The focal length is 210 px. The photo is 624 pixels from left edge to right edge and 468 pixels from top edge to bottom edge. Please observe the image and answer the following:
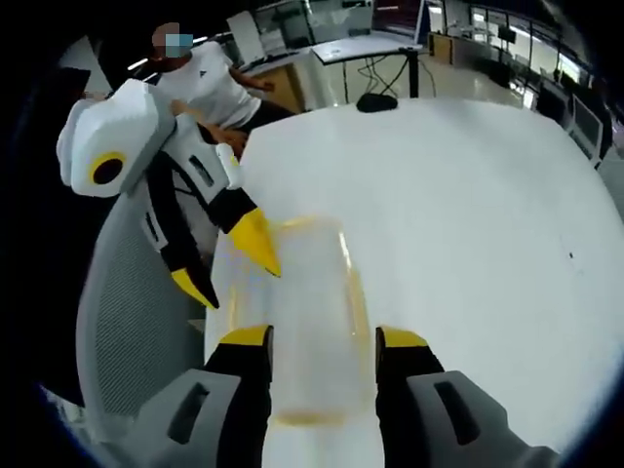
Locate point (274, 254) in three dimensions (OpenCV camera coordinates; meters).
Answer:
(-0.030, 0.012, 0.134)

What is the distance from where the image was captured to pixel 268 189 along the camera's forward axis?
340mm

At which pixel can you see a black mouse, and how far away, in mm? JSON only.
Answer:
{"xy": [375, 99], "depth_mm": 395}

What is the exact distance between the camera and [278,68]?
130.2cm

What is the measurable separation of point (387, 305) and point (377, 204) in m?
0.136

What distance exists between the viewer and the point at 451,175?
267 millimetres

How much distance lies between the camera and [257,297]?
244 mm

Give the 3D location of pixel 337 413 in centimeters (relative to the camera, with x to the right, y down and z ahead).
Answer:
(1.8, 18.3, 15.5)

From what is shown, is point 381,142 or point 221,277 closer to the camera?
point 221,277

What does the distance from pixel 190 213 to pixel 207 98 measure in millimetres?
738

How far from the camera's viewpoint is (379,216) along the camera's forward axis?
10.27 inches

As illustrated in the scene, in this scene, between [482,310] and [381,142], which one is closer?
[482,310]

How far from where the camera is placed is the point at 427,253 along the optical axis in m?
0.220

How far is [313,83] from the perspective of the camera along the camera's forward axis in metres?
1.735

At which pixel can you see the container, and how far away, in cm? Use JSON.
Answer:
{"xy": [292, 312], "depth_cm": 22.5}

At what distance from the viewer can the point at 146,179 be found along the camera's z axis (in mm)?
113

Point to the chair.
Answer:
(118, 322)

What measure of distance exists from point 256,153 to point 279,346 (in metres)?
0.384

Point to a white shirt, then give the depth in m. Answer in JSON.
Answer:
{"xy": [211, 83], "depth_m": 0.623}

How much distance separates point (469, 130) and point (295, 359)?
0.522 meters

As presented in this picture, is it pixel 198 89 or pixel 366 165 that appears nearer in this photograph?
pixel 366 165
